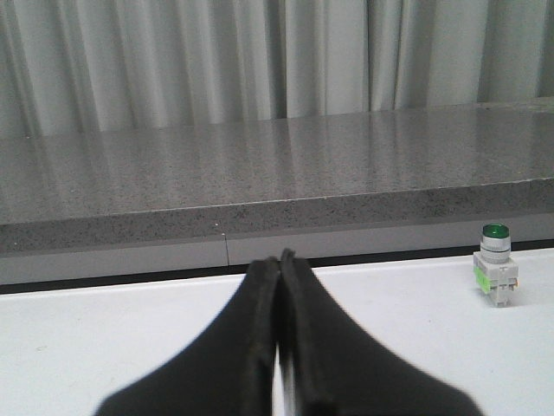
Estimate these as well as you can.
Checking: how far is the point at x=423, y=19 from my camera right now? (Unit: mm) About 1073 mm.
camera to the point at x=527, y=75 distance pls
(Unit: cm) About 113.1 cm.
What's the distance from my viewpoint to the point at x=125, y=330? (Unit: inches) About 17.8 in.
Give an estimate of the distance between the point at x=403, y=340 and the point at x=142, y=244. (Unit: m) About 0.323 m.
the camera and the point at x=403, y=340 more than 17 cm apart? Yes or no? Yes.
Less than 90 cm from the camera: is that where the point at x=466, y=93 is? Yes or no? No.
